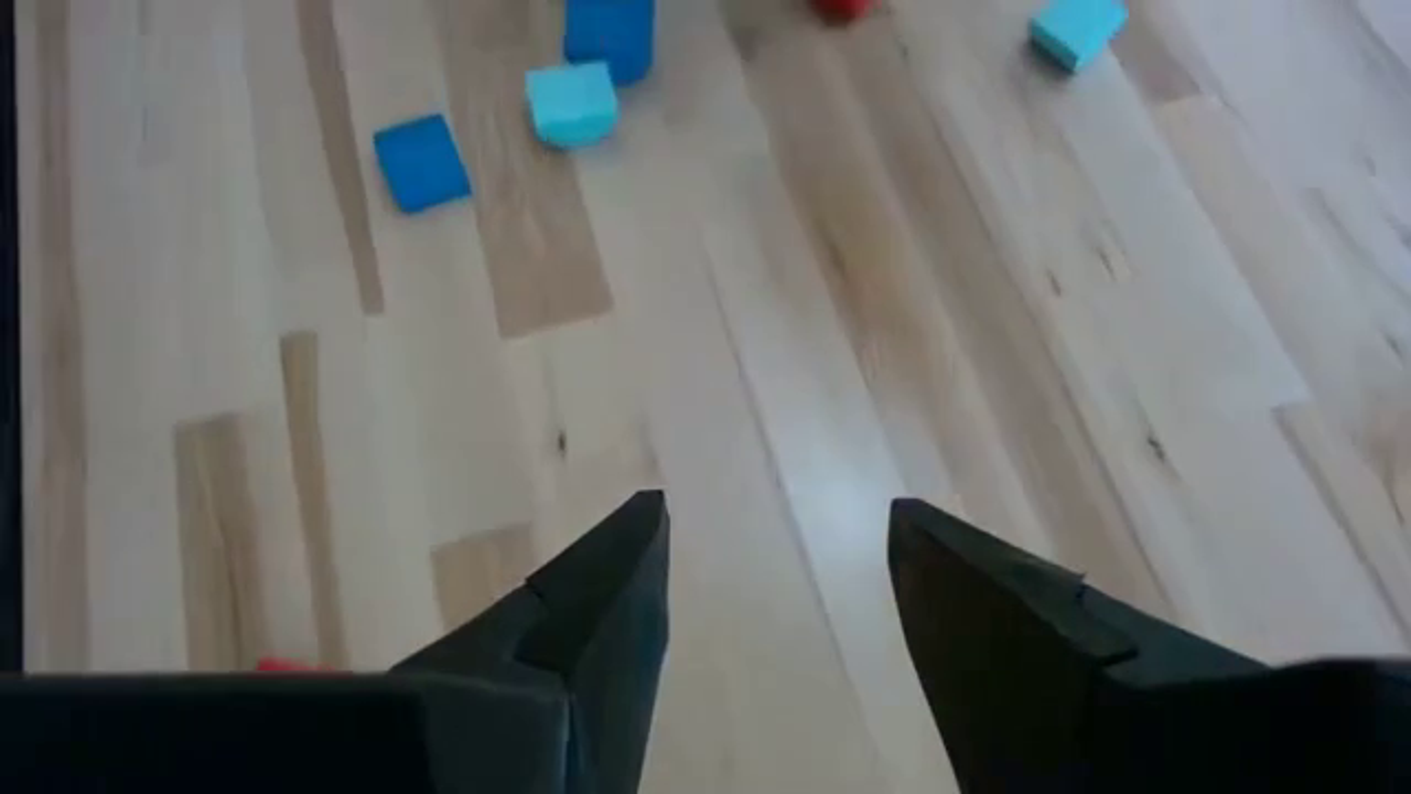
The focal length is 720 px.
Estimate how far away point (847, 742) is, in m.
0.245
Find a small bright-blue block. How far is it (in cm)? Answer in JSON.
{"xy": [419, 157], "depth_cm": 29.6}
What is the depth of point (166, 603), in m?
0.253
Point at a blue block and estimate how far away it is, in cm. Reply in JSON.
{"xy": [596, 40], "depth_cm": 31.2}
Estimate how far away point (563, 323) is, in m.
0.291
